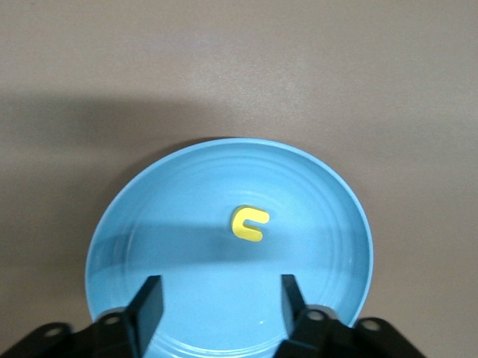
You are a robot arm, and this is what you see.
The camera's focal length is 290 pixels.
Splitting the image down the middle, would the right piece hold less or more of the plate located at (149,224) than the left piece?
Less.
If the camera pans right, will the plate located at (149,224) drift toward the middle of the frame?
No.
